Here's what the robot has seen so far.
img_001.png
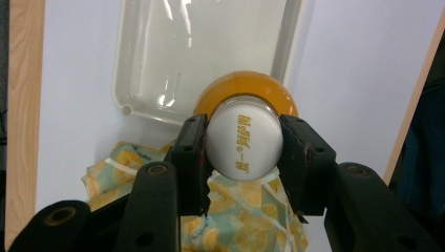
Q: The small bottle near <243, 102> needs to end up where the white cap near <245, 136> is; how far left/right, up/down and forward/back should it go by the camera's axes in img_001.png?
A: 0.001 m to the right; 0.013 m down; 0.001 m forward
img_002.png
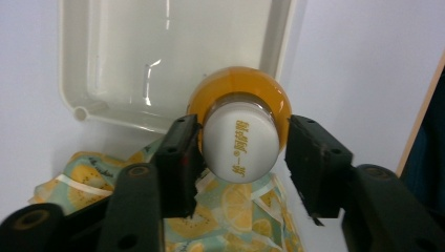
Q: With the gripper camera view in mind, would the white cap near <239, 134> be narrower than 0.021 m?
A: no
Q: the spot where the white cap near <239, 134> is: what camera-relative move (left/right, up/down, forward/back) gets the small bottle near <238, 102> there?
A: 0.000 m to the right; 0.014 m down; 0.003 m back
